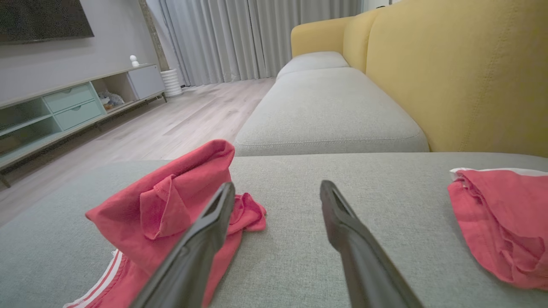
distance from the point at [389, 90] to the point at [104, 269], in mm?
1084 mm
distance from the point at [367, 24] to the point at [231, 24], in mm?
2631 mm
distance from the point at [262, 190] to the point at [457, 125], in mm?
497 mm
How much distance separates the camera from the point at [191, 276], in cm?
6.7 cm
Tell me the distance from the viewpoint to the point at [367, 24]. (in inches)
51.9 in
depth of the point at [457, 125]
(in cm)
48.9 cm
